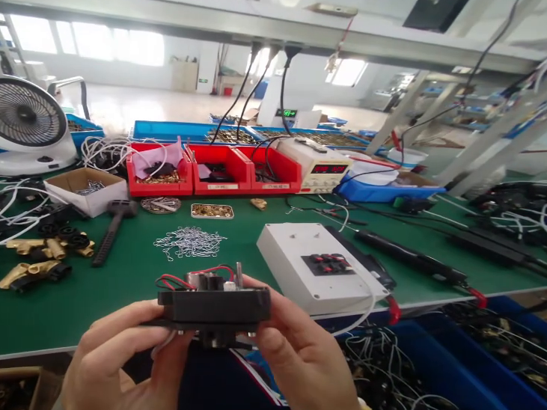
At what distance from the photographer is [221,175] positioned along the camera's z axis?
72.6 centimetres

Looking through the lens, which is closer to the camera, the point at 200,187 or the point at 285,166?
the point at 200,187

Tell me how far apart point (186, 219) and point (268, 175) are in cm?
39.1

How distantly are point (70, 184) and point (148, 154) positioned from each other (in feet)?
0.758

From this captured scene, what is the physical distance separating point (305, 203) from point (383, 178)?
0.241 meters

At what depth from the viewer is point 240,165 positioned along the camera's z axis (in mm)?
692

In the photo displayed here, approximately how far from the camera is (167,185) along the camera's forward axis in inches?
22.19

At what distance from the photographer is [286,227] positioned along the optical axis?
478 millimetres

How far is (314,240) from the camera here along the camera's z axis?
0.458m

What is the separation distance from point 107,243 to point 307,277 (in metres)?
0.349

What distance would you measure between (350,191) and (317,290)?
54.9 cm

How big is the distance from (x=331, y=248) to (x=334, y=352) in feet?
0.935

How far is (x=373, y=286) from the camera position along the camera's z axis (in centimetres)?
38.0

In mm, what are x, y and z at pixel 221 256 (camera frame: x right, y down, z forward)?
(-98, 131, 439)

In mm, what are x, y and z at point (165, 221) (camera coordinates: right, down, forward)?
(-243, 49, 497)

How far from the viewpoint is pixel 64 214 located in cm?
38.5

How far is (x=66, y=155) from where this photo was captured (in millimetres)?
611

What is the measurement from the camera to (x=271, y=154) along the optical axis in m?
0.833

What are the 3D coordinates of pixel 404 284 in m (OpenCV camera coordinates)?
(0.242, 0.208, 0.533)
